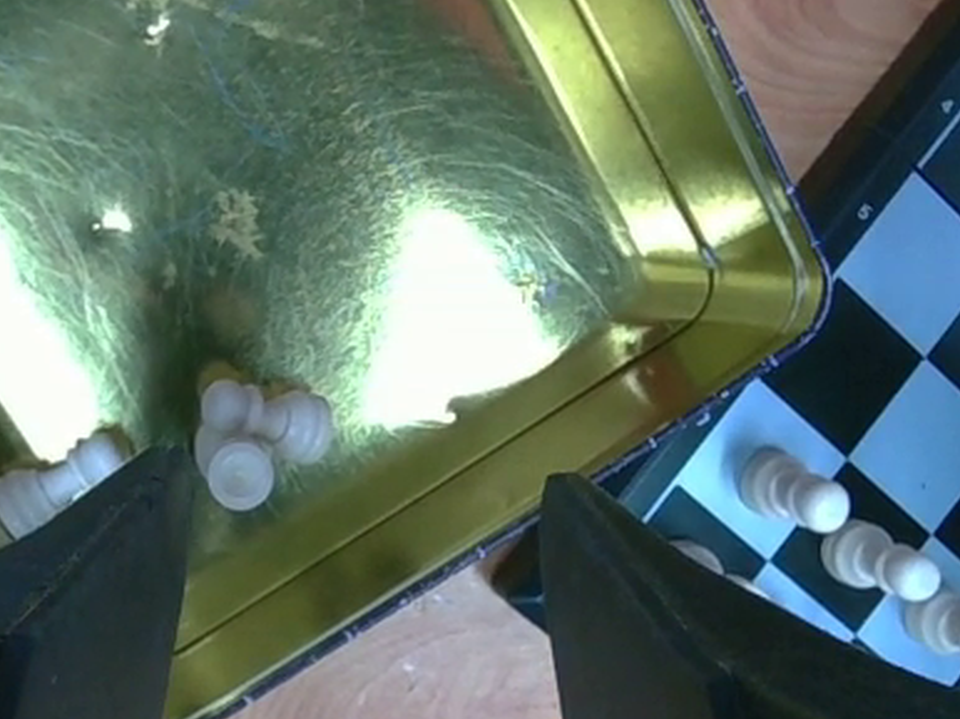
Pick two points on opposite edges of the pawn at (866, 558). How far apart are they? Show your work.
Actual span ≈ 2.7 cm
Opposite edges: (825, 538), (934, 593)
Span in the image = √((934 − 825)² + (593 − 538)²) = 122 px
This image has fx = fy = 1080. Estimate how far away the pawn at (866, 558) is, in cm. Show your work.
Distance from the camera = focal length × actual span ÷ span in the image = 1080 × 2.7 ÷ 122 = 23.9 cm
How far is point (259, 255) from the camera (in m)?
0.242
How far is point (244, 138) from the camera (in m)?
0.239
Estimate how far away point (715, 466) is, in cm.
25.4
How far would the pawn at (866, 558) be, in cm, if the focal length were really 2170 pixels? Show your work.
Distance from the camera = focal length × actual span ÷ span in the image = 2170 × 2.7 ÷ 122 = 48.0 cm
